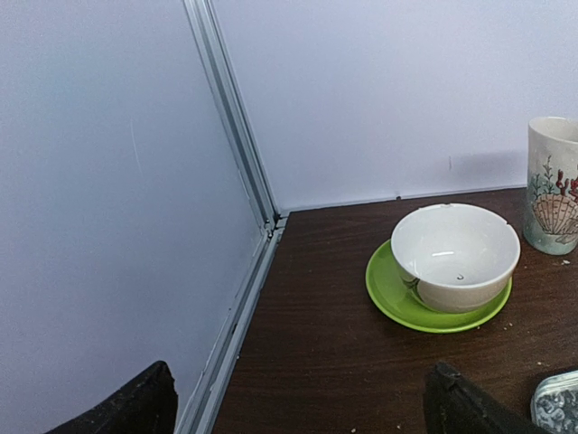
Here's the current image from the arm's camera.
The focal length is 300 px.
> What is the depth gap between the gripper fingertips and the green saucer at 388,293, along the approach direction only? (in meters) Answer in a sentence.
The remaining forward travel before the fingers are even with the green saucer at 388,293 is 0.168 m.
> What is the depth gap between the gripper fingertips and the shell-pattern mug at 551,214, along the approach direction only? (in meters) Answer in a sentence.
The remaining forward travel before the fingers are even with the shell-pattern mug at 551,214 is 0.165 m.
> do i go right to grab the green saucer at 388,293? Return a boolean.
true
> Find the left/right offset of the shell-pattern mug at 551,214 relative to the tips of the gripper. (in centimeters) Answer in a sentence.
The lateral offset of the shell-pattern mug at 551,214 from the gripper fingertips is 26.6 cm to the right.
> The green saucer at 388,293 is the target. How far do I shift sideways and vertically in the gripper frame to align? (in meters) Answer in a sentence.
Aligning the claw with the green saucer at 388,293 in the tool frame takes 0.087 m to the right and 0.090 m down.
